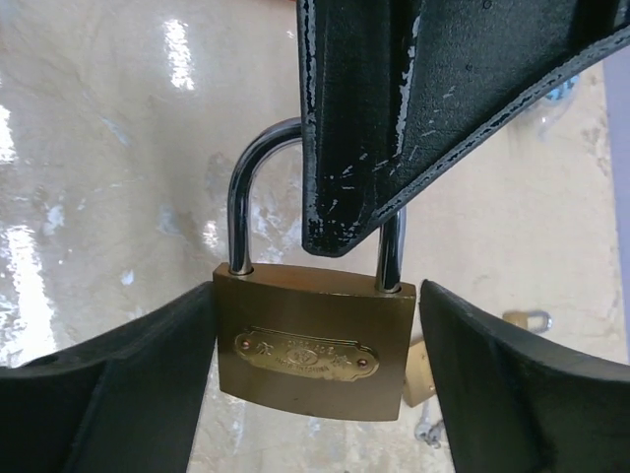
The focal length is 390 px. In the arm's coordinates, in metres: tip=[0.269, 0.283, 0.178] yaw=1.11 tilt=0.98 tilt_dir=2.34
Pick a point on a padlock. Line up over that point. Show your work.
Padlock: pixel (313, 344)
Where the gripper would land: (319, 289)
Error right in the picture ≈ -0.011 m
Error up in the picture ≈ -0.016 m
Picture right, in the arm's axes = (cos(yaw), sin(yaw)) = (cos(1.11), sin(1.11)) = (0.445, 0.896)
Picture up, in the arm's axes = (-sin(yaw), cos(yaw)) = (-0.896, 0.445)
Move = error right × picture right + error up × picture up = -0.011 × (0.445, 0.896) + (-0.016) × (-0.896, 0.445) = (0.009, -0.017) m
Goal = tip + move = (0.269, 0.283) + (0.009, -0.017) = (0.278, 0.266) m
Distance to move = √(0.009² + (-0.017)²) = 0.019 m
Lined up already (within 0.02 m)? 0.019 < 0.02, so yes
